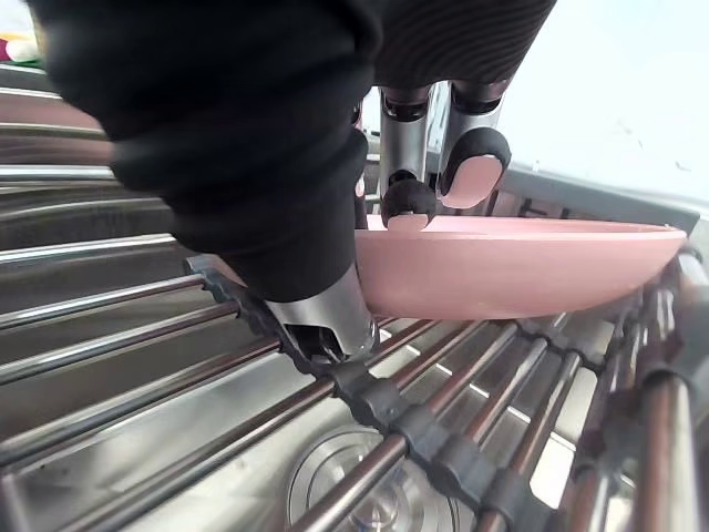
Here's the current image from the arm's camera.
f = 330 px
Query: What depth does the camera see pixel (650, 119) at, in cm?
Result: About 34.4 cm.
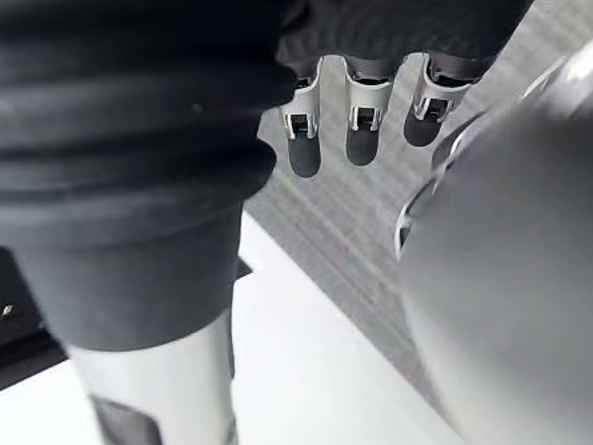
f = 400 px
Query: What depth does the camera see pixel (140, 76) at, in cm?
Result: About 5.0 cm.
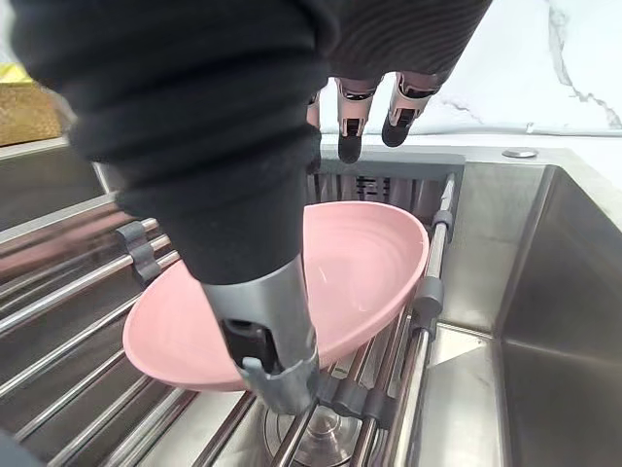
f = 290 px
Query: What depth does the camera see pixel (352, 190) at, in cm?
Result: About 33.5 cm.
